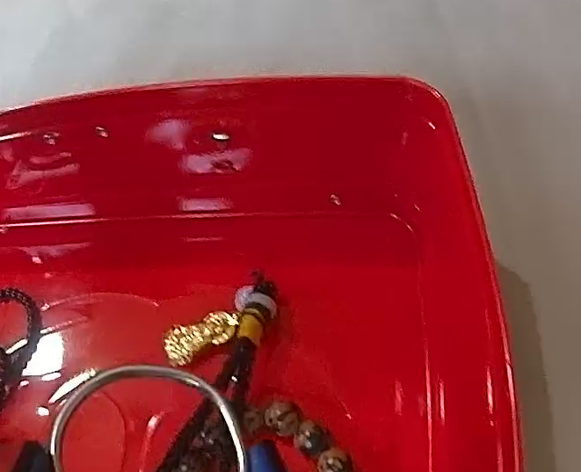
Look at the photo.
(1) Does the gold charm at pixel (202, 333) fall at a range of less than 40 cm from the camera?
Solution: yes
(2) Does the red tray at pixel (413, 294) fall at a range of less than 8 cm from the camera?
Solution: no
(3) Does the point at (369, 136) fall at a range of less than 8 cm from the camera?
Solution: no
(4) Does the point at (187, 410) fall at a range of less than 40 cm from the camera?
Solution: yes
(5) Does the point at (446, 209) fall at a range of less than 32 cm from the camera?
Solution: yes
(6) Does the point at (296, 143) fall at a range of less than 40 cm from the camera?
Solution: yes
